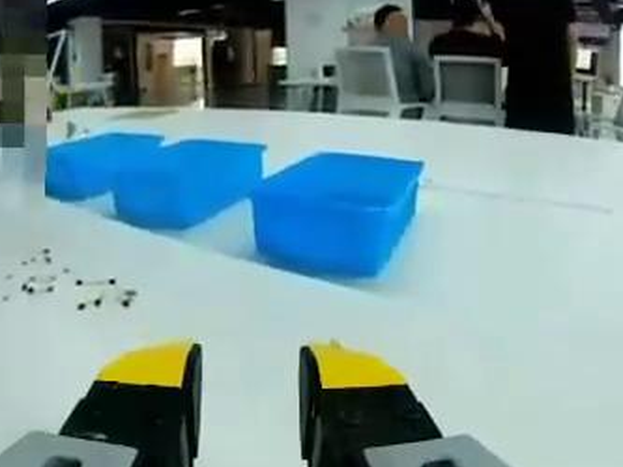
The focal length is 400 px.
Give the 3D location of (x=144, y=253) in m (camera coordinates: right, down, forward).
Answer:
(-0.142, 0.021, 0.321)

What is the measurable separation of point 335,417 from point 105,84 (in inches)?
192.96

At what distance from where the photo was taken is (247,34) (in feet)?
14.005

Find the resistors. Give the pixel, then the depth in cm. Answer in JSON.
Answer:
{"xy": [85, 305], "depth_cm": 24.0}

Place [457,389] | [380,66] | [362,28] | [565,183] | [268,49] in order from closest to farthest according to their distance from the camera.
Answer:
[457,389], [565,183], [380,66], [362,28], [268,49]

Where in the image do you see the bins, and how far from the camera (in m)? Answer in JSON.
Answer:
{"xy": [337, 210], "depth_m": 0.284}

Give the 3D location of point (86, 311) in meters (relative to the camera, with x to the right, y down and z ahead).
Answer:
(-0.148, 0.059, 0.235)

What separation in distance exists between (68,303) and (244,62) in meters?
4.668

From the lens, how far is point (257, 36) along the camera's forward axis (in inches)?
169.98

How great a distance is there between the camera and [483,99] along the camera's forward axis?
7.283 feet

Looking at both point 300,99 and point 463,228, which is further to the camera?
point 300,99

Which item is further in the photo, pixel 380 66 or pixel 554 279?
pixel 380 66

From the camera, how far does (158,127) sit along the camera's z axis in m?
0.941

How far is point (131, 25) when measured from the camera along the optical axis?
3.780 meters

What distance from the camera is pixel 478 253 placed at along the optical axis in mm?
329

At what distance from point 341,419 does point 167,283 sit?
0.228m

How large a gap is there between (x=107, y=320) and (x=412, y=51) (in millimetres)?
2420

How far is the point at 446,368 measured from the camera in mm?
205

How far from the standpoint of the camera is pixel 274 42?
4415 mm
